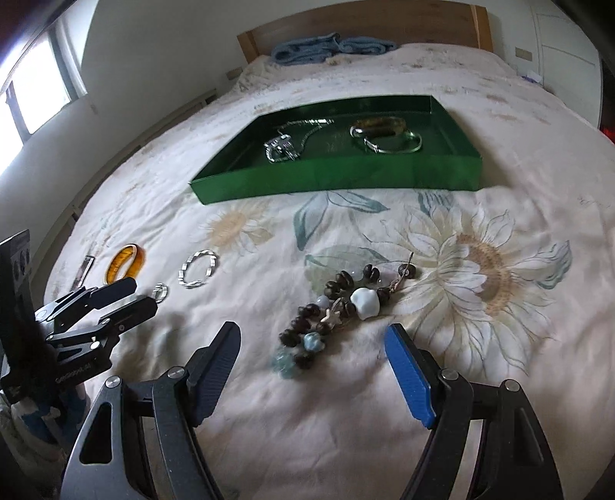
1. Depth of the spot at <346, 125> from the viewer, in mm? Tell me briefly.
It's roughly 298 millimetres from the lens.
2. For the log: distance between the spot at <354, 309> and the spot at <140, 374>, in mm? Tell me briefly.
177 millimetres or so.
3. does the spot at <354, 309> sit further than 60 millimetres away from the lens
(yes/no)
Yes.
